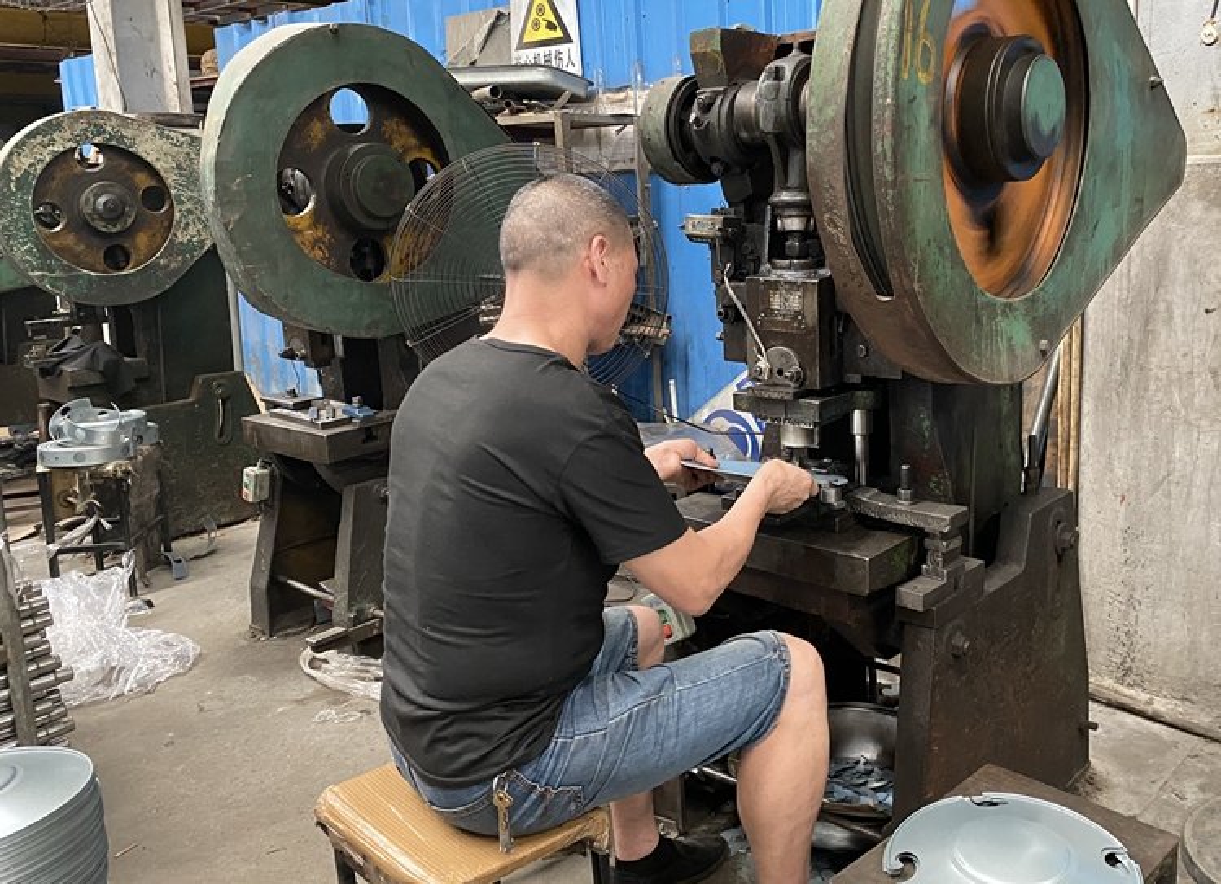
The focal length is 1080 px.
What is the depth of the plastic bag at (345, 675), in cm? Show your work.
Endpoints: (298, 662), (381, 681)
True size ≈ 23.6 cm
Apparent size = √((381 - 298)² + (681 - 662)²) = 85 px
Distance from the camera = focal length · true size / apparent size = 1080 · 23.6 / 85 = 299.9 cm
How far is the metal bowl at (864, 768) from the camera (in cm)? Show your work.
Endpoints: (864, 703), (859, 818)
True size ≈ 23.2 cm
Apparent size = √((864 - 859)² + (818 - 703)²) = 115 px
Distance from the camera = focal length · true size / apparent size = 1080 · 23.2 / 115 = 217.9 cm
